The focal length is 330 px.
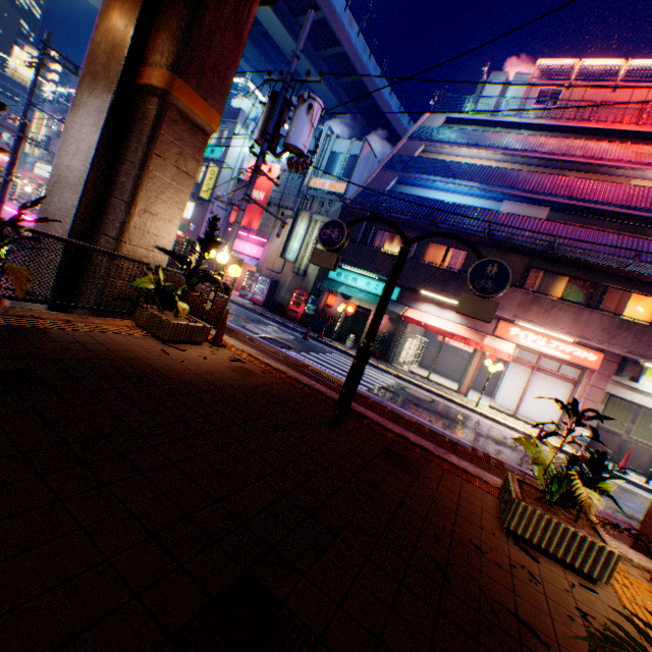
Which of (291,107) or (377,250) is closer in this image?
(291,107)

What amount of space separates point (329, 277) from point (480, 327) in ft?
28.1

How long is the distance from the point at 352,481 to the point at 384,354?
48.2 feet

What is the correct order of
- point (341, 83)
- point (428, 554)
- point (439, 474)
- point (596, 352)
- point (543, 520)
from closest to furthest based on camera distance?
point (428, 554) → point (543, 520) → point (439, 474) → point (596, 352) → point (341, 83)

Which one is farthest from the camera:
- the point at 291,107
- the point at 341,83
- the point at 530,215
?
the point at 341,83

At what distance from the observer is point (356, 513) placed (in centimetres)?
318

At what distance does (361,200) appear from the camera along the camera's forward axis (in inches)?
713

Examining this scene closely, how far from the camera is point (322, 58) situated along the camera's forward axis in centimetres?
3306

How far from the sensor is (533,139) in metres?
18.8

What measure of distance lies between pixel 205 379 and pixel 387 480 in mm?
3060

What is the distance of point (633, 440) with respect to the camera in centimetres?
1284

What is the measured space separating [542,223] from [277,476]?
16.6 metres

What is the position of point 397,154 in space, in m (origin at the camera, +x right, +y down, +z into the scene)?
(4.50, -10.75, 20.42)

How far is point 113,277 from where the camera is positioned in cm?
695

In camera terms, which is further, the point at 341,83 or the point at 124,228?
the point at 341,83

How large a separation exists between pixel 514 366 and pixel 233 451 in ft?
59.3

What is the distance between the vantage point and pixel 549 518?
372cm

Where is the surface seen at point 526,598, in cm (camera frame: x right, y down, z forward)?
(178, 242, 290)

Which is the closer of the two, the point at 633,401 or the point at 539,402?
the point at 633,401

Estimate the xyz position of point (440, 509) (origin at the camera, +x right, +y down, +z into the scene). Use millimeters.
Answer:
(1363, 2187, 3877)

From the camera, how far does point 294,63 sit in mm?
9977

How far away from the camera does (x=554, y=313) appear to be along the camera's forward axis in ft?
44.0

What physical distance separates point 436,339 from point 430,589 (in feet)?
68.3
